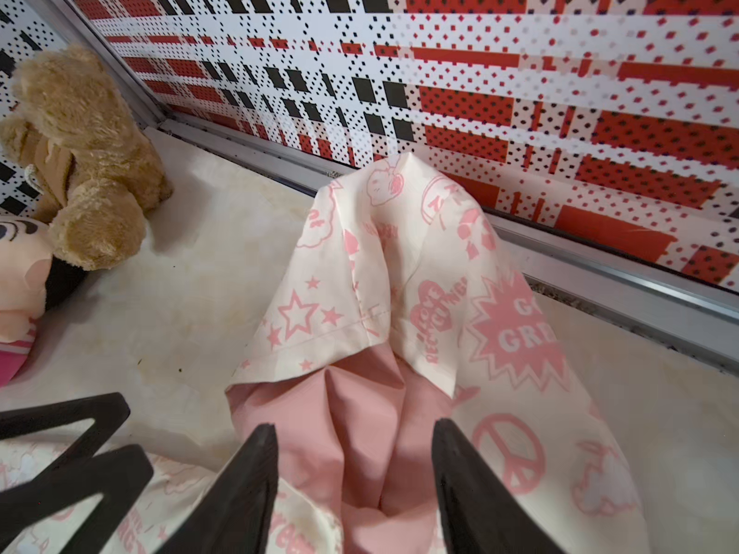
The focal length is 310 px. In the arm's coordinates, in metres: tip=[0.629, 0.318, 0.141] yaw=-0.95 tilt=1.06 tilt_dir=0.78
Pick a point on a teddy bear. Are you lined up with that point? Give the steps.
Teddy bear: pixel (72, 135)
Going straight down, the gripper lands at: (403, 468)
Offset right in the image ≈ -0.238 m
Offset up in the image ≈ 0.216 m
Image right, in the arm's axes = (cos(yaw), sin(yaw)) = (cos(-0.95), sin(-0.95)) = (0.582, -0.813)
Image up, in the arm's axes = (-sin(yaw), cos(yaw)) = (0.813, 0.582)
Move = offset right * image right + offset up * image up = -0.238 * (0.582, -0.813) + 0.216 * (0.813, 0.582) = (0.037, 0.319) m
New position = tip + move = (0.629, 0.318) + (0.037, 0.319) = (0.666, 0.637) m
Length of the move = sqrt(0.037^2 + 0.319^2) = 0.321 m
Lined up (within 0.02 m)? 0.321 >= 0.02, so no
